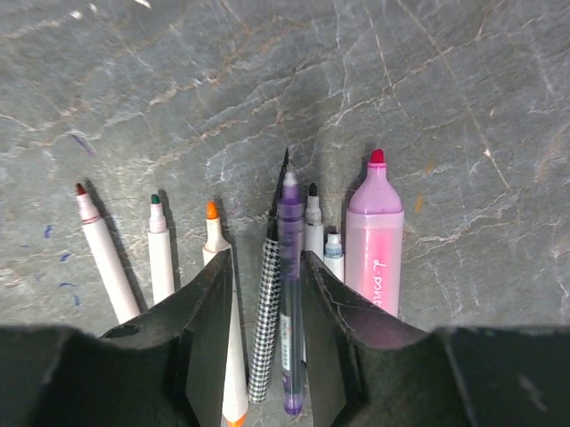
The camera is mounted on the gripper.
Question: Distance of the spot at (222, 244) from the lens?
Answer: 16.5 cm

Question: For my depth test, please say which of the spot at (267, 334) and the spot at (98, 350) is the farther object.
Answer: The spot at (267, 334)

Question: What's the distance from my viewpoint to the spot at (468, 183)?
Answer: 16.9 cm

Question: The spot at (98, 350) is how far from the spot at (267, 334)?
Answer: 14.3 cm

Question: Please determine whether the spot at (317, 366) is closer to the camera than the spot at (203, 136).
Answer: Yes

